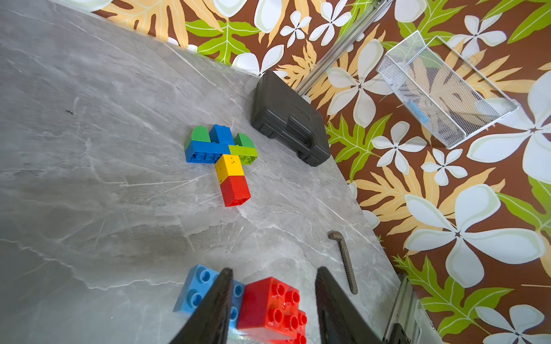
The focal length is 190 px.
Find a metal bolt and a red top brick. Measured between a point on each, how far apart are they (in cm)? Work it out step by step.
Metal bolt: pixel (346, 259), depth ≈ 44.4 cm
Red top brick: pixel (272, 304), depth ≈ 14.5 cm
Offset in the image plane ≈ 19.3 cm
Depth offset = 44.4 − 14.5 = 29.9 cm
Distance = √(offset in the image plane² + depth offset²) = √(19.3² + 29.9²) = 35.6 cm
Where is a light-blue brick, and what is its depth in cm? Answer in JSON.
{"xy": [197, 286], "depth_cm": 15.2}
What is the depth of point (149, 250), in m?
0.223
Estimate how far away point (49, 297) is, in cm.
16.4
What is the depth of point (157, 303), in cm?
20.6
